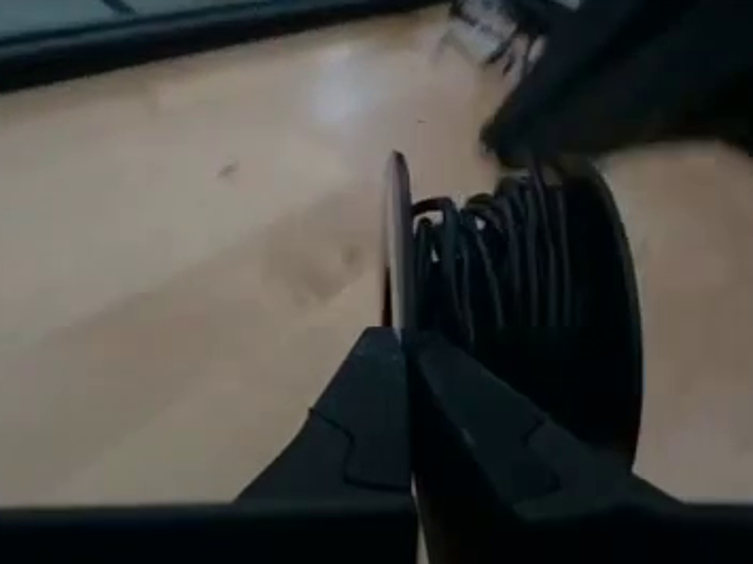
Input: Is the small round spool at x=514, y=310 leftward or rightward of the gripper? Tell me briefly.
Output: Right.
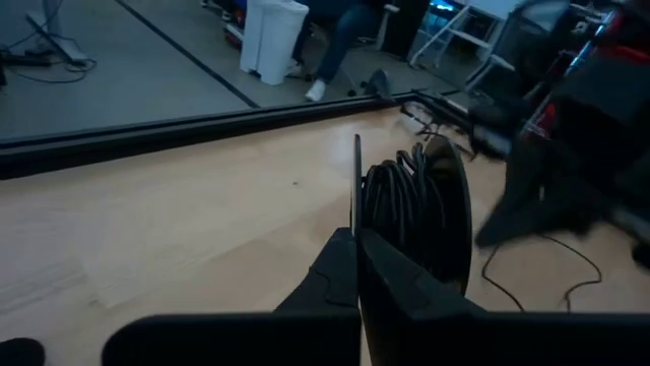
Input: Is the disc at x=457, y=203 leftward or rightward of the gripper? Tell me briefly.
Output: Right.
